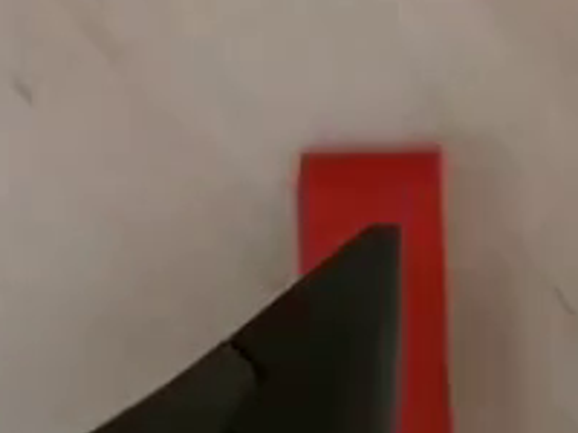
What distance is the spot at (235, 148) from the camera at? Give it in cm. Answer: Approximately 13.5 centimetres.
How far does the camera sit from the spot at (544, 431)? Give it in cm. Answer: Approximately 12.8 centimetres.
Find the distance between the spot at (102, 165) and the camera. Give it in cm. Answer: Approximately 13.8 centimetres.
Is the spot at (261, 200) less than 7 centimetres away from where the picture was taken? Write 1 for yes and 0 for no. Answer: 0
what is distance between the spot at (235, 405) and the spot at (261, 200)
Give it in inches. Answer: Approximately 2.7 inches.
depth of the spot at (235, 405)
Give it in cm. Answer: Approximately 6.7 centimetres.
